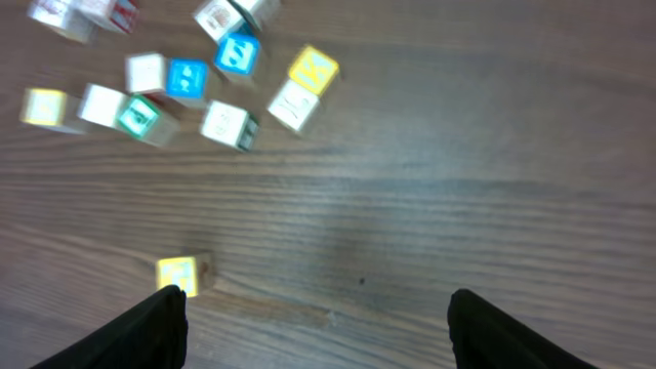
If you convert top-origin pixel y to y-up coordinates using y' = height - y, which has the smaller y', the yellow cube at [186, 272] or the white cube at [229, 127]? Format: JSON
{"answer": "the yellow cube"}
Turn the picture a full 360 degrees. Is the yellow cube at [186, 272] now to the right or left of the yellow block at [315, 68]? Format: JSON
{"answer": "left"}
Imagine showing someone this image flipped left-to-right; which object would they see farther left, the yellow cube at [186, 272] or the yellow block at [315, 68]? Format: JSON
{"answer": "the yellow block"}
To put the white cube at [229, 127] dead centre, is aiming the camera a bit more to the left the correct fix? Format: JSON
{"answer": "yes"}
